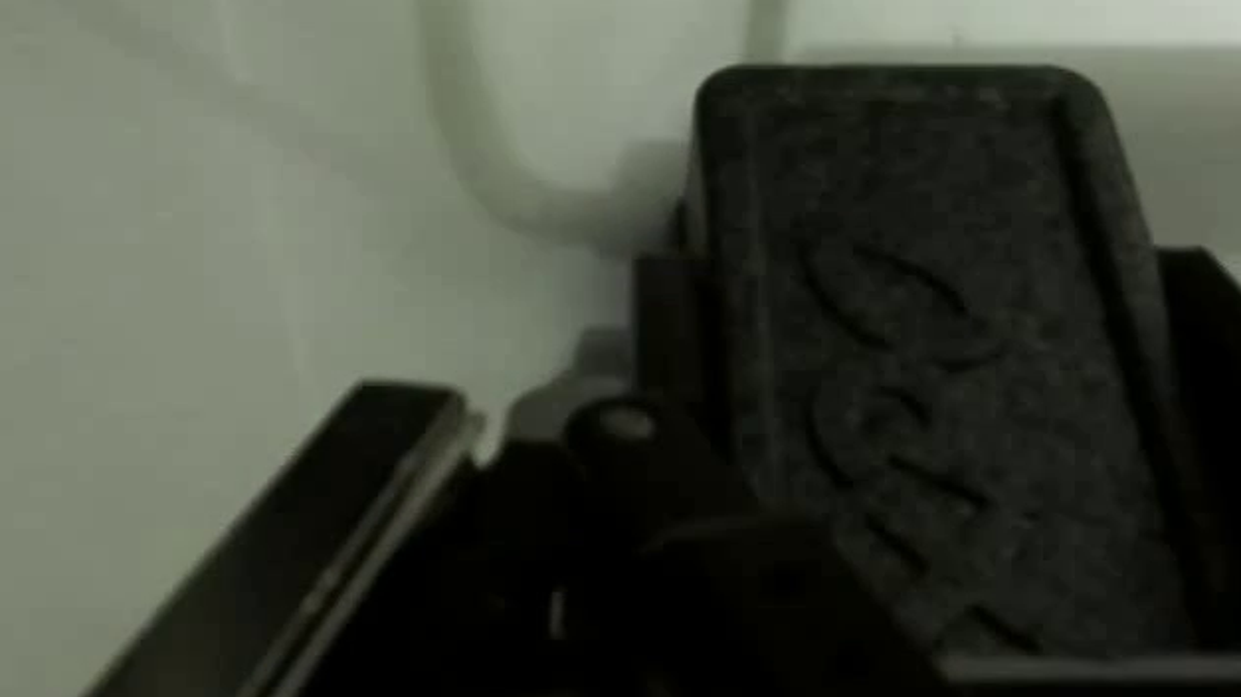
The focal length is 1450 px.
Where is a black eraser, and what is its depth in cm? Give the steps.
Position in the image: (947, 377)
Edge pixels: (718, 380), (1166, 340)
Apparent size = √((1166 − 718)² + (380 − 340)²) = 450 px
Physical size ≈ 4.5 cm
Depth = focal length × physical size ÷ apparent size = 1450 × 4.5 ÷ 450 = 14.5 cm
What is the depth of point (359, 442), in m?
0.116
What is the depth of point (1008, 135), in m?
0.161
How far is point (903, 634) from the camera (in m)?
0.090
